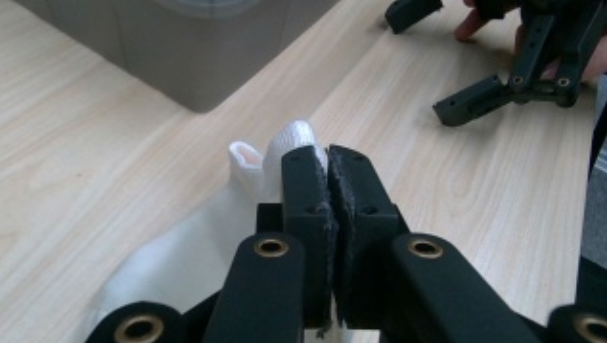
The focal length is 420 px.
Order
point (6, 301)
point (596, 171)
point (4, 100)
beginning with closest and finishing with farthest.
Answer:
1. point (6, 301)
2. point (4, 100)
3. point (596, 171)

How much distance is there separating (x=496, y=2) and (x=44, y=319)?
32.7cm

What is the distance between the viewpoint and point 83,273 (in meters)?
0.171

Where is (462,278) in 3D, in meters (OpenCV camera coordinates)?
(0.025, 0.017, 0.066)

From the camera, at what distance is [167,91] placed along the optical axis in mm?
229

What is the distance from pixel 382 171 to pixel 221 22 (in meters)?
0.120

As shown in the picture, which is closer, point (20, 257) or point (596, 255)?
point (20, 257)

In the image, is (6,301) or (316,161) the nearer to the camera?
(316,161)

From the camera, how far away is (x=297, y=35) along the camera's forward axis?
283 mm

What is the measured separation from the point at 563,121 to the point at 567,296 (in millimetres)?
139

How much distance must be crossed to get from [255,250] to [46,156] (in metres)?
0.172

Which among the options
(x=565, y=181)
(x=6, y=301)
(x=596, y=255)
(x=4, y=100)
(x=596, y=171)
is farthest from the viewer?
(x=596, y=171)

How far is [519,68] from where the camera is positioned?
0.777 feet

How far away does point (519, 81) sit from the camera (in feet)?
0.771

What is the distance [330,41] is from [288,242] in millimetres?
248

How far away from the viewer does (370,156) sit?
242mm

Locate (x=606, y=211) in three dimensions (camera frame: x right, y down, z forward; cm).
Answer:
(86.1, 11.3, 122.2)

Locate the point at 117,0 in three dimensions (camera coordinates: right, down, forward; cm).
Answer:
(-8.8, -8.1, 18.9)

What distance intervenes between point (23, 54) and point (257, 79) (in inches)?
5.38

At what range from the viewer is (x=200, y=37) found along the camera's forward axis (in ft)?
0.598

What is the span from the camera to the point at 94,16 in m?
0.210

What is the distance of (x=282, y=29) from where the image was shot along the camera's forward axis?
0.251m

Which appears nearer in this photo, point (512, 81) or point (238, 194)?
point (238, 194)
